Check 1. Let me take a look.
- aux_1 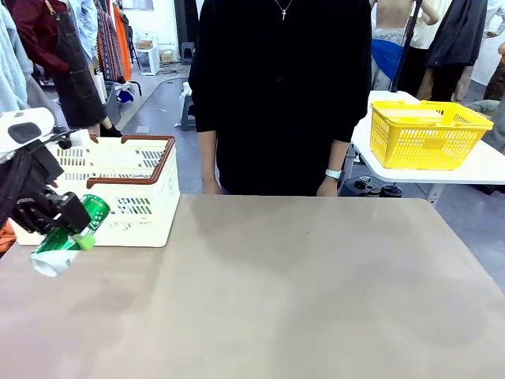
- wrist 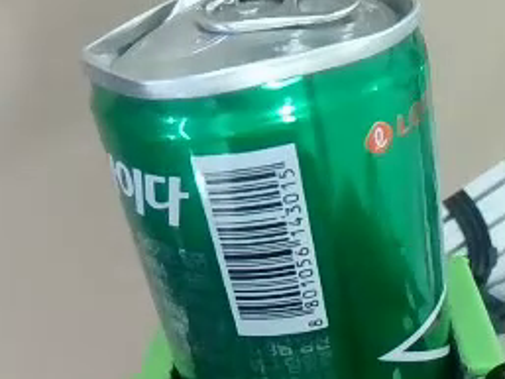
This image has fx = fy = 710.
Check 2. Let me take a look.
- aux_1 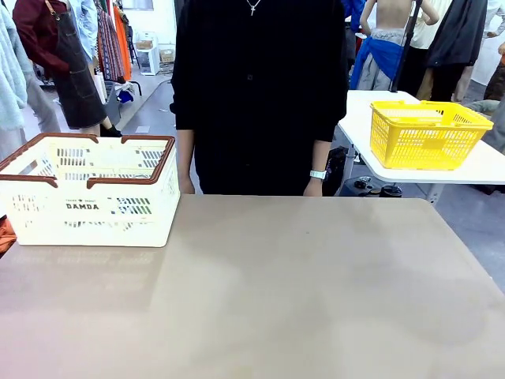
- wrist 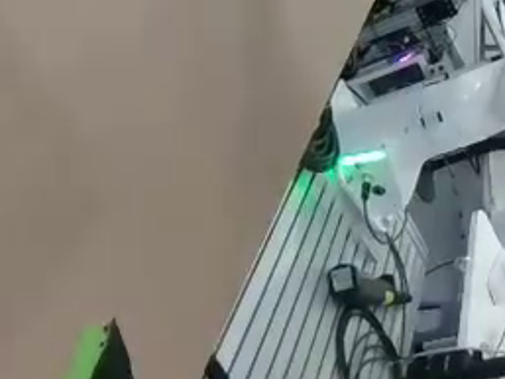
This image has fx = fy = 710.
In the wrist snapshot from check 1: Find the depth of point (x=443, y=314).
about 117 millimetres
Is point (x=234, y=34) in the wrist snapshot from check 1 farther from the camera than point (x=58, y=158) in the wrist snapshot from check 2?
no
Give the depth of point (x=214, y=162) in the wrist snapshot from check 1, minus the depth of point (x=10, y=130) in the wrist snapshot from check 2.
-382 millimetres
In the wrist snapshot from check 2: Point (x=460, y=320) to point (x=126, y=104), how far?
about 1023 millimetres
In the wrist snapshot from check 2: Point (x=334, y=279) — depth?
about 1124 millimetres
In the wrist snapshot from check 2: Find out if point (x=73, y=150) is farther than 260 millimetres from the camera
yes
